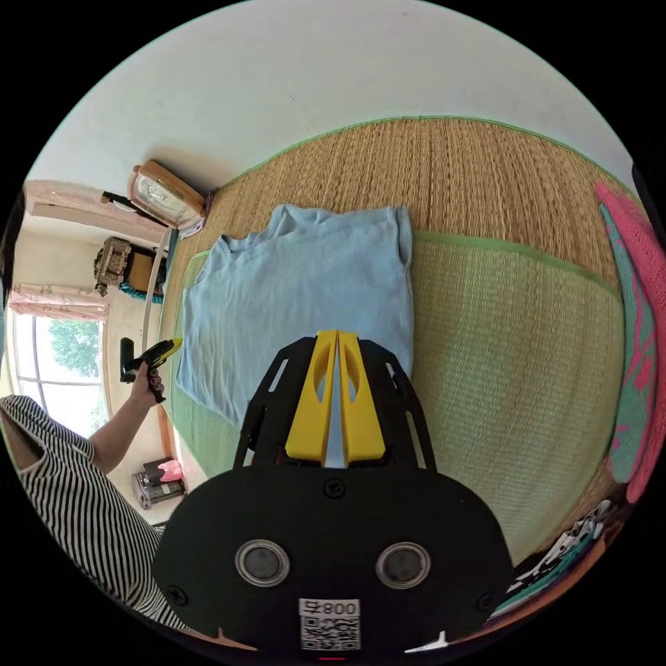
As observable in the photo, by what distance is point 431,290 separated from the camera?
20.9cm

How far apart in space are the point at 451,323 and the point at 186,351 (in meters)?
0.66

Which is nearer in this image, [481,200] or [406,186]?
[481,200]

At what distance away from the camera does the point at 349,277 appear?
0.24 m

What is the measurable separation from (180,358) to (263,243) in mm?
501

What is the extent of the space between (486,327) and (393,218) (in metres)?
0.17

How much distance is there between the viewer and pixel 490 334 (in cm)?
17.2

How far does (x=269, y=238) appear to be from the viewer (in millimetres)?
338

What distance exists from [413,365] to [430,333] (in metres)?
0.04

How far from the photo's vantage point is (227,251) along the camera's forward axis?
1.368 feet

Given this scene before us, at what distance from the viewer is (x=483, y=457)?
6.34 inches

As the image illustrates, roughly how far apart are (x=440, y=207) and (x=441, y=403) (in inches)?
9.79

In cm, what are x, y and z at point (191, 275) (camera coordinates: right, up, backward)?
(-52.1, 22.3, -56.3)

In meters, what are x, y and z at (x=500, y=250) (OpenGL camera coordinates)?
(0.191, 0.102, -0.162)

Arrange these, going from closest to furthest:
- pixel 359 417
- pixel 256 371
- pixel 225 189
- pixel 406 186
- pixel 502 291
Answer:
pixel 359 417, pixel 502 291, pixel 406 186, pixel 256 371, pixel 225 189

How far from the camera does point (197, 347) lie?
456 mm

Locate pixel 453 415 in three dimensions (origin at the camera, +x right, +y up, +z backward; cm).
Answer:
(13.4, -8.8, -18.8)

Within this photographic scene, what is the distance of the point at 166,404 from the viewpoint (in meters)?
0.68

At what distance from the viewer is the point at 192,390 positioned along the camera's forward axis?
1.517 feet

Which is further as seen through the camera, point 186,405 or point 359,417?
point 186,405

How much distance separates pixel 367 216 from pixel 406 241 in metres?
0.07

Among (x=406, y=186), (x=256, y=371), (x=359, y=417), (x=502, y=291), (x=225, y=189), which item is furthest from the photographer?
(x=225, y=189)

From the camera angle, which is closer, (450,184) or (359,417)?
(359,417)
